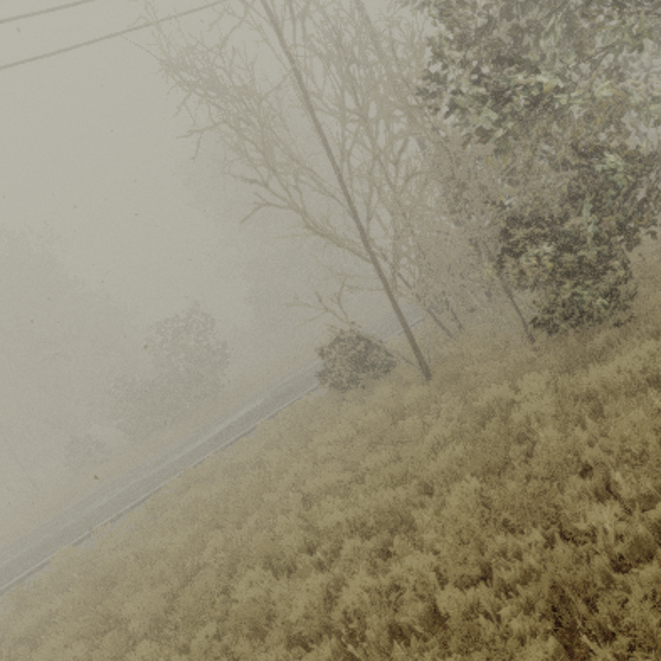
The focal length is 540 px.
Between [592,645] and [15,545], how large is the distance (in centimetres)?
2133

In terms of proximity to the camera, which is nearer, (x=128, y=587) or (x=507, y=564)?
(x=507, y=564)

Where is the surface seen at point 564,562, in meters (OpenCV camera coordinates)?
(2.03, 2.00, 4.45)

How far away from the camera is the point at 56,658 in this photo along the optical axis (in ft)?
29.2

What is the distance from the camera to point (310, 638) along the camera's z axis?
6573 millimetres

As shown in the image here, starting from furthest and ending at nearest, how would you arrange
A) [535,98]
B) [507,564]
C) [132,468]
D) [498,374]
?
[132,468] > [498,374] > [535,98] > [507,564]

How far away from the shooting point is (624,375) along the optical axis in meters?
7.51

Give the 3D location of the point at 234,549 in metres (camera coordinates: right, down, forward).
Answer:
(-1.45, 3.46, 8.86)

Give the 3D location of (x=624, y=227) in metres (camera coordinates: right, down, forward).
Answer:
(5.32, -1.84, 9.04)

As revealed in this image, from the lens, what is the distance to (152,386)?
30.1m

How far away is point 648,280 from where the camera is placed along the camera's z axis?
10381mm

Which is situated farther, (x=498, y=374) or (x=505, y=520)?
(x=498, y=374)

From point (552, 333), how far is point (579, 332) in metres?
0.61

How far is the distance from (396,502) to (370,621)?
201 cm

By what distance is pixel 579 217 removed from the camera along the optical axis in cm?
935

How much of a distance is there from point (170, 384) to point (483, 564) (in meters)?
26.7

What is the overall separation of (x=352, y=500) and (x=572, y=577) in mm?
4453

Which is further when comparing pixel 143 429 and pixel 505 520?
pixel 143 429

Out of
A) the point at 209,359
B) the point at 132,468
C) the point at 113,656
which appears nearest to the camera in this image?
the point at 113,656

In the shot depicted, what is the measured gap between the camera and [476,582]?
18.3ft

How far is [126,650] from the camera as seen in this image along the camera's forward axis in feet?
26.9

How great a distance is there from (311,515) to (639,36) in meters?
8.54
